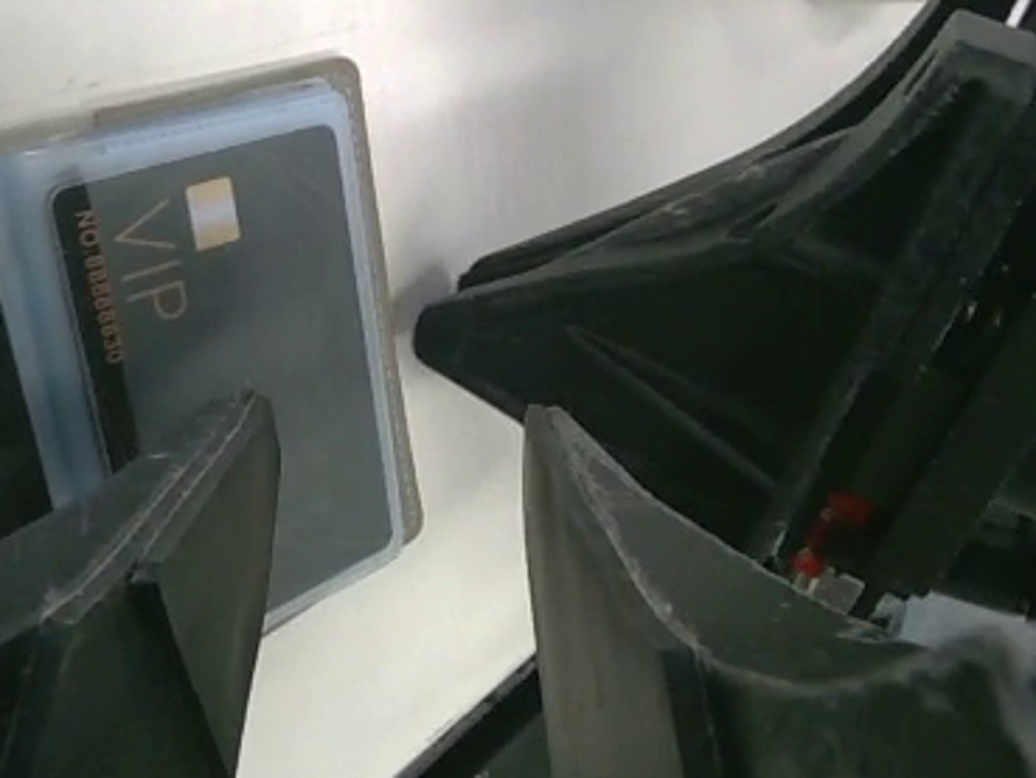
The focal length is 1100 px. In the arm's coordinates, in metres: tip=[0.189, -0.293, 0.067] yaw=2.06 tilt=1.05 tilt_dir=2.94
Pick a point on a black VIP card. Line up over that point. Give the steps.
Black VIP card: at (211, 273)
Going straight down, the gripper lands at: (189, 363)
Offset right in the image ≈ 0.004 m
Offset up in the image ≈ 0.015 m
Image right, in the arm's axes = (cos(yaw), sin(yaw)) = (cos(2.06), sin(2.06)) = (-0.470, 0.883)
Image up, in the arm's axes = (-sin(yaw), cos(yaw)) = (-0.883, -0.470)
Move = offset right × image right + offset up × image up = 0.004 × (-0.470, 0.883) + 0.015 × (-0.883, -0.470) = (-0.015, -0.004) m
Goal = tip + move = (0.189, -0.293) + (-0.015, -0.004) = (0.174, -0.297) m
Length of the move = √((-0.015)² + (-0.004)²) = 0.016 m
Lined up before moving (within 0.02 m)? 0.016 < 0.02, so yes
